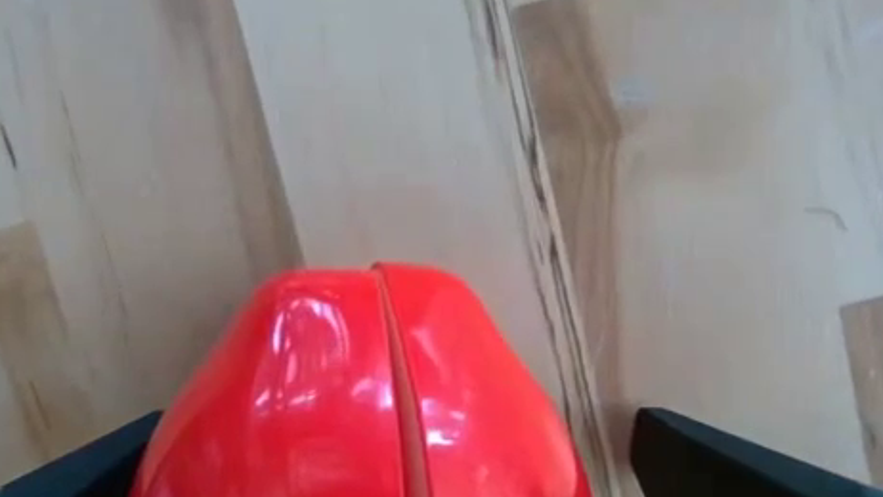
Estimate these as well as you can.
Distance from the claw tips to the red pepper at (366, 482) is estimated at 1.7 in.
